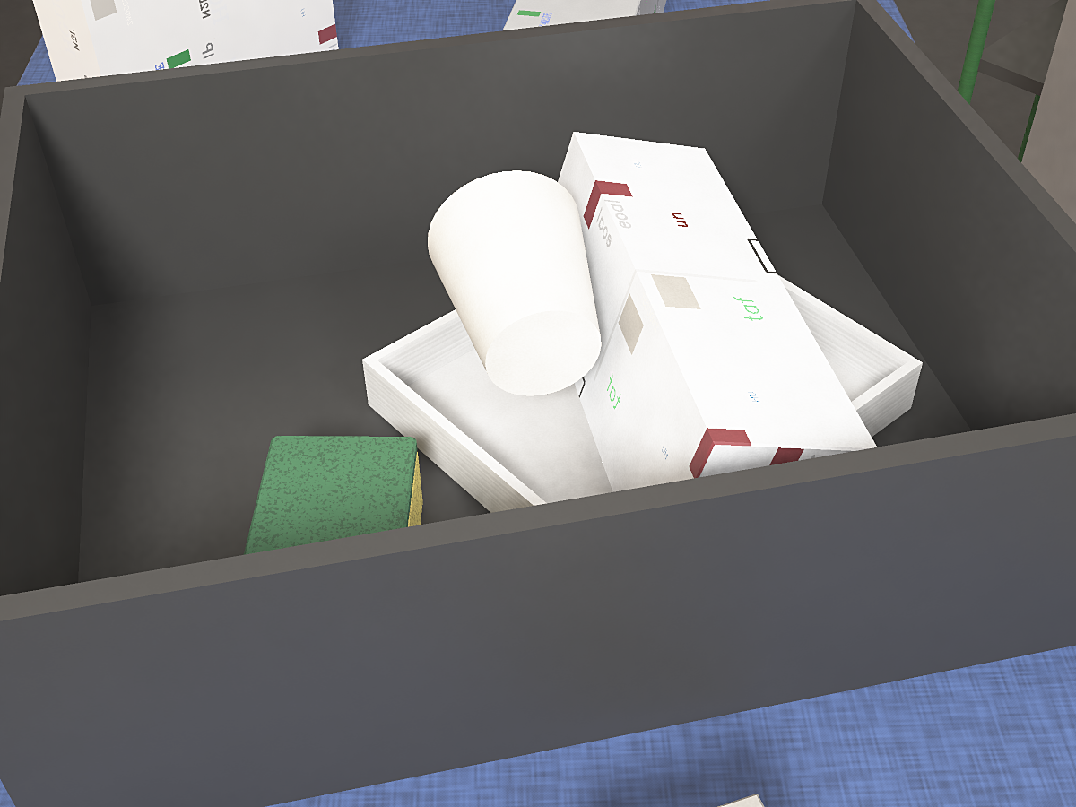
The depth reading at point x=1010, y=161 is 20.3 inches.
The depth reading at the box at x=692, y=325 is 19.4 inches.
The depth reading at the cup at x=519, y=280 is 20.0 inches.
